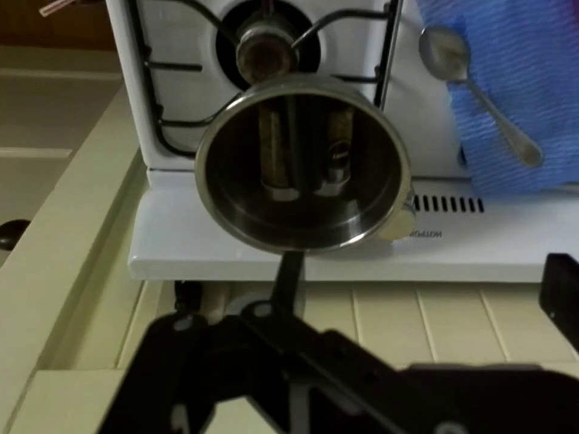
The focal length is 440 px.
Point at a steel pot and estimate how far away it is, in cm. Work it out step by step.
Pixel: (303, 184)
Opposite edges: (195, 175), (406, 151)
Size in pixels = √((406 − 195)² + (175 − 151)²) = 212 px
Physical size ≈ 16.8 cm
Depth = focal length × physical size ÷ size in pixels = 440 × 16.8 ÷ 212 = 34.9 cm
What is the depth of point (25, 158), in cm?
91.6
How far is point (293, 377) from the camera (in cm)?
9.4
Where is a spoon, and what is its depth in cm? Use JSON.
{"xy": [446, 53], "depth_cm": 40.2}
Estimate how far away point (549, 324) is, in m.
0.519
